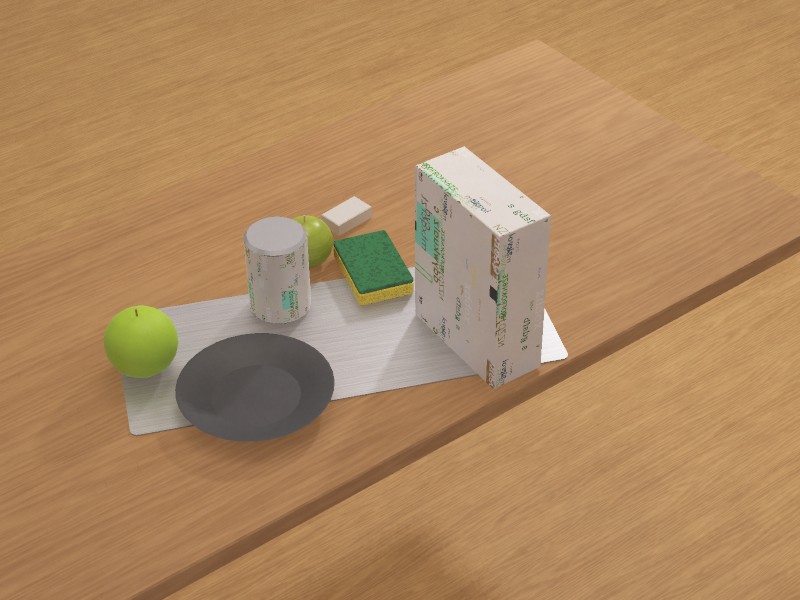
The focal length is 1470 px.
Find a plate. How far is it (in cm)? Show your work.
Pixel: (254, 387)
Edges: (176, 387), (333, 387)
Size in pixels = 333 − 176 = 157 px
True size ≈ 17.5 cm
Depth = focal length × true size / size in pixels = 1470 × 17.5 / 157 = 163.9 cm
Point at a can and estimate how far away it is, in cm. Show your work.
Pixel: (277, 269)
Edges: (273, 217), (282, 323)
Size in pixels = √((282 − 273)² + (323 − 217)²) = 106 px
True size ≈ 12.7 cm
Depth = focal length × true size / size in pixels = 1470 × 12.7 / 106 = 176.1 cm
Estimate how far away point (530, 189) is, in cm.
196.6
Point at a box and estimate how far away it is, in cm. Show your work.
Pixel: (480, 265)
Edges: (483, 161), (483, 378)
Size in pixels = 378 − 161 = 217 px
True size ≈ 24.7 cm
Depth = focal length × true size / size in pixels = 1470 × 24.7 / 217 = 167.3 cm
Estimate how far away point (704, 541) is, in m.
2.390
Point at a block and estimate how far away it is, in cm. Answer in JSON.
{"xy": [347, 215], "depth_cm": 189.4}
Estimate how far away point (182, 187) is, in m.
1.977
